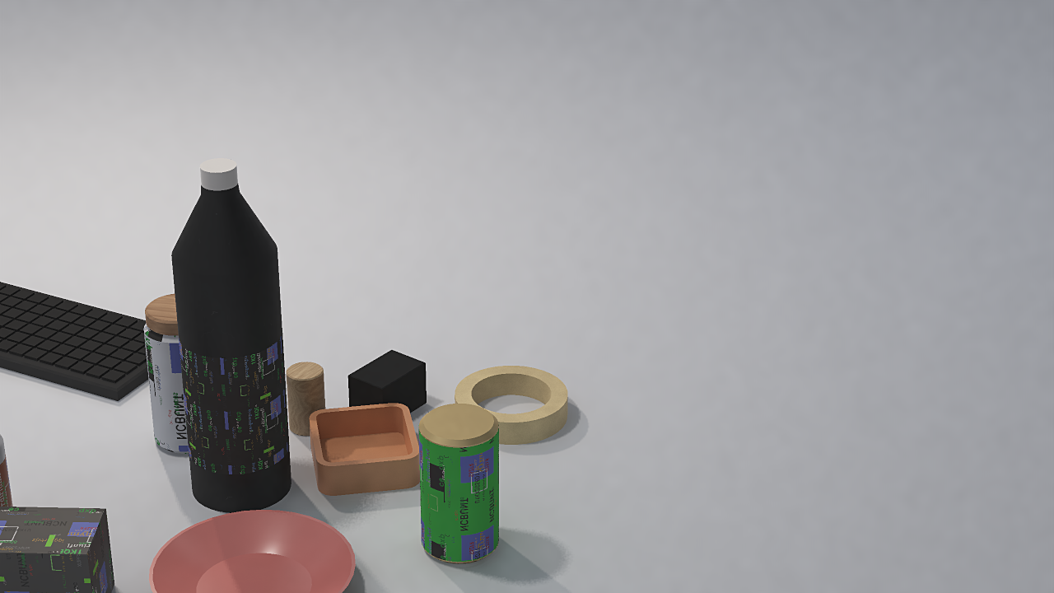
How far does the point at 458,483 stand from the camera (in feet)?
5.10

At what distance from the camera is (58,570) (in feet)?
4.86

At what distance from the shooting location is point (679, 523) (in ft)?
5.42

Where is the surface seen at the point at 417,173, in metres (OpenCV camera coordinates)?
(-0.133, -0.150, 2.321)

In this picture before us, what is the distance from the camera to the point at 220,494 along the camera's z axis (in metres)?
1.65

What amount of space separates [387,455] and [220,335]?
23.4cm

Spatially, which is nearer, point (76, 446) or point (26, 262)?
point (76, 446)

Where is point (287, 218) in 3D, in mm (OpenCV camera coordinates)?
(-277, -90, 2202)

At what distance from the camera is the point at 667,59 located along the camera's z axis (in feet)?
8.80

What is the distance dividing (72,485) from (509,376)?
423mm

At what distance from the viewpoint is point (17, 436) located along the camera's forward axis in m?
1.77

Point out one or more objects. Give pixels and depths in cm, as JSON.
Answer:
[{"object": "bottle", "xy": [231, 349], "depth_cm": 158.7}, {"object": "can", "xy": [459, 483], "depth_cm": 155.4}]

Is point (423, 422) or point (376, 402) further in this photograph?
point (376, 402)

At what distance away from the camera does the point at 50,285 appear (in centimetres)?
204.7

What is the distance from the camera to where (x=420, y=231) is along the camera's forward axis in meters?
2.17

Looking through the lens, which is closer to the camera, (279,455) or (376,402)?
(279,455)

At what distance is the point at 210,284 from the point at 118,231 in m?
0.65

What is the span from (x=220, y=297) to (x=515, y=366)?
378 mm
